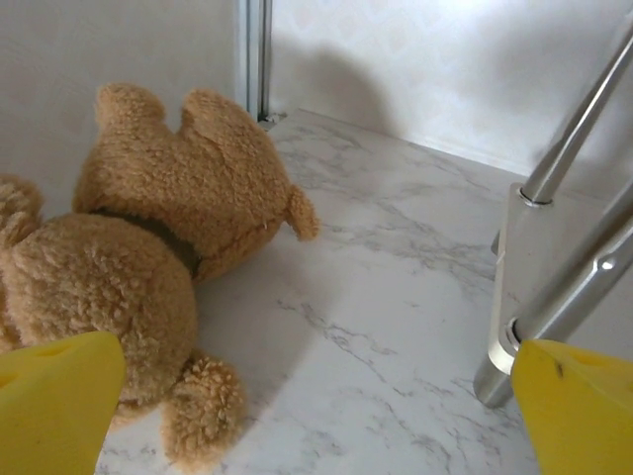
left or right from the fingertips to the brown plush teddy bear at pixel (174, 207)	left
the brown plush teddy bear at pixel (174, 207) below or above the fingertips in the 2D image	above
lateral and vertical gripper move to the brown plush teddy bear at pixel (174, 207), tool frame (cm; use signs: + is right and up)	(-9, -3)
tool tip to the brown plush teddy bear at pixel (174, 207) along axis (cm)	14
